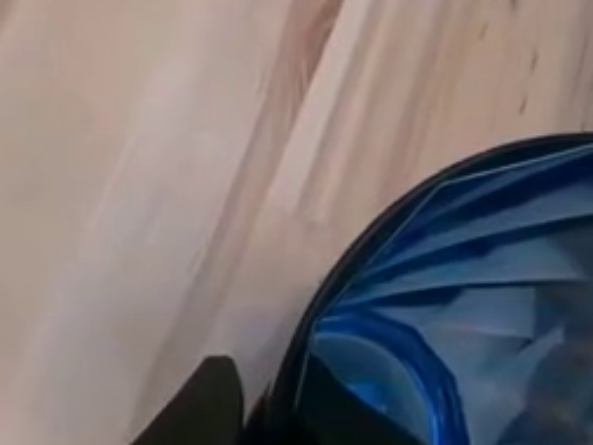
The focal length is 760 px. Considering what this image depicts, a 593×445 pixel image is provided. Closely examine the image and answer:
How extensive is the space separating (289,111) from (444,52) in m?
0.055

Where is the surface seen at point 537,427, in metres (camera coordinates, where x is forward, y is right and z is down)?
(0.143, 0.043, 0.037)

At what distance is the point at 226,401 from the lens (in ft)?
0.282

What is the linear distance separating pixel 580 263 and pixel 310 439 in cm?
8.4

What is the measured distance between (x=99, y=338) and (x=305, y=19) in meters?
0.118

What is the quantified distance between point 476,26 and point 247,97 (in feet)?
0.262

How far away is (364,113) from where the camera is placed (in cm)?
23.7

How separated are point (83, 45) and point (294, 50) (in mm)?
65

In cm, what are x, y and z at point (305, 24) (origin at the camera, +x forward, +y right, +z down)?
(24.3, 0.2, -6.2)

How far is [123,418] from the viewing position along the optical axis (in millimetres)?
193

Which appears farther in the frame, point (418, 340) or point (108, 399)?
point (108, 399)

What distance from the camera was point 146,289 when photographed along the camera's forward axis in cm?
20.5

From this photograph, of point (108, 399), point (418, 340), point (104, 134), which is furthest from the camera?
point (104, 134)

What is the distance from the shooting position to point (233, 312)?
209 millimetres

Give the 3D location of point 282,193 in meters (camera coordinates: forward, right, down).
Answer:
(0.223, -0.005, -0.008)

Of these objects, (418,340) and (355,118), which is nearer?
(418,340)

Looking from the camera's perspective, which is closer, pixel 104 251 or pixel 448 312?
pixel 448 312

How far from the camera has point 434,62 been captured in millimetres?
248

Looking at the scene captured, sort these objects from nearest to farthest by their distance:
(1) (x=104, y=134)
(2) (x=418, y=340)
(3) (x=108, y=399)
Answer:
(2) (x=418, y=340)
(3) (x=108, y=399)
(1) (x=104, y=134)

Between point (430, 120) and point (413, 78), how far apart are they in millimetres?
15

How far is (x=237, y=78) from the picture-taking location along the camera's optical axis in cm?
23.2

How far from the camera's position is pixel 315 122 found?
0.764 feet

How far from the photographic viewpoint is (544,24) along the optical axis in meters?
0.262
